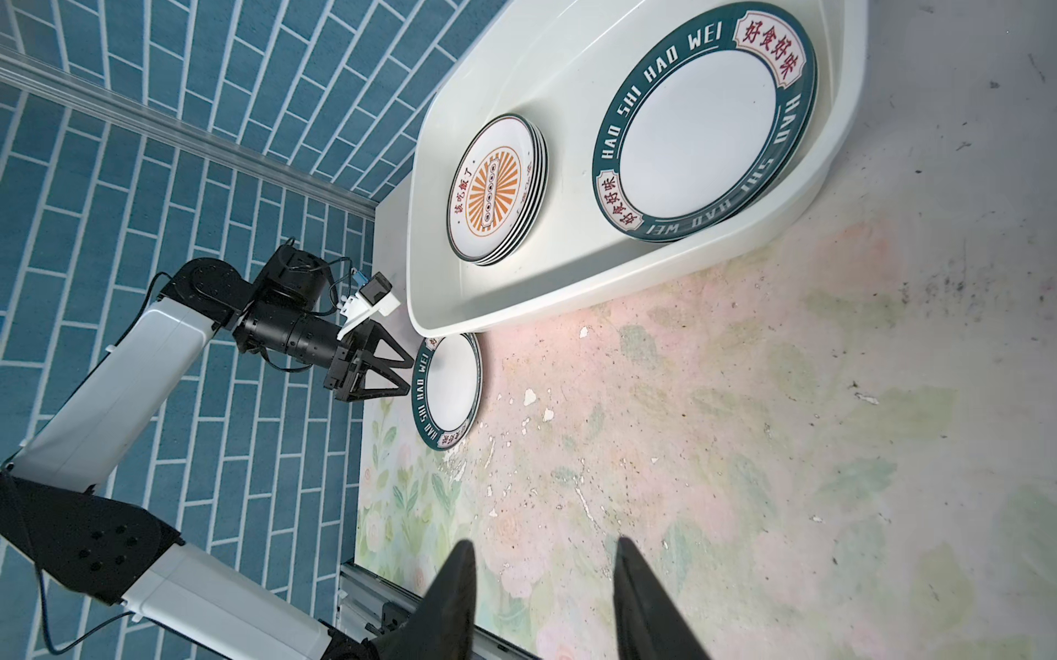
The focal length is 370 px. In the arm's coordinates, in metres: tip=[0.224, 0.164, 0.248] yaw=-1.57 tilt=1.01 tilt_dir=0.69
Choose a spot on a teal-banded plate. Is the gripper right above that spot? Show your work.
Teal-banded plate: pixel (698, 126)
Spot straight below the gripper: (778, 484)
Offset right in the picture ≈ -0.015 m
Offset up in the picture ≈ 0.271 m
Picture right, in the arm's axes = (cos(yaw), sin(yaw)) = (cos(-1.57), sin(-1.57)) = (0.001, -1.000)
Picture up, in the arm's axes = (-sin(yaw), cos(yaw)) = (1.000, 0.001)
Move = offset right * picture right + offset up * picture up = -0.015 * (0.001, -1.000) + 0.271 * (1.000, 0.001) = (0.271, 0.015) m
Target = tip + move = (0.224, 0.164) + (0.271, 0.015) = (0.495, 0.179) m
Distance to move = sqrt(0.271^2 + 0.015^2) = 0.271 m
Lined up (within 0.02 m)? 0.271 >= 0.02, so no
